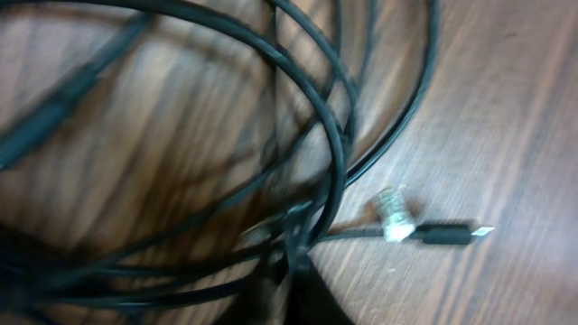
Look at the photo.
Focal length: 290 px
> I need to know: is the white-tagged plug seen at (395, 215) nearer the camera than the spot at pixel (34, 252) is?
No
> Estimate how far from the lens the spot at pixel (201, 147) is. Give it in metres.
Around 0.107 m.
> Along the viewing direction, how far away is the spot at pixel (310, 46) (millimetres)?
Maybe 111 mm.
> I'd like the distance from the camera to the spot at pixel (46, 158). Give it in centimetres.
9.3 cm.
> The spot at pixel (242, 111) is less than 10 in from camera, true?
Yes
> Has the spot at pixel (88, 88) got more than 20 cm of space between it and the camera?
No
